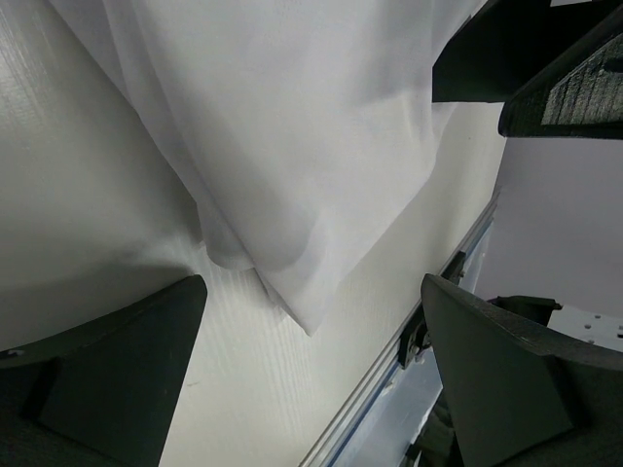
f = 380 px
**If you measured from the camera, would pixel (217, 290) or pixel (54, 138) be closer?**
pixel (54, 138)

**Checking: how far is pixel (526, 394) from my camera right now (cm)? Round it.**
8 cm

**How far back from the lens is pixel (253, 236) (cm)? Round it.**
14 cm

**How far is pixel (284, 357) beyond pixel (35, 299) as seen from the camera (cm)? Round it.**
13 cm

**how far pixel (253, 236) from pixel (217, 290)
In cm, please. Round it.**
4 cm

**Estimate how far from the lens pixel (90, 411) is. In cm, please. Round it.**
8 cm

**How far from pixel (35, 299) is pixel (90, 411) (cm)? Round it.**
4 cm

**What's the length of the vector from pixel (526, 394) to pixel (284, 357) (cm)? Round it.**
17 cm

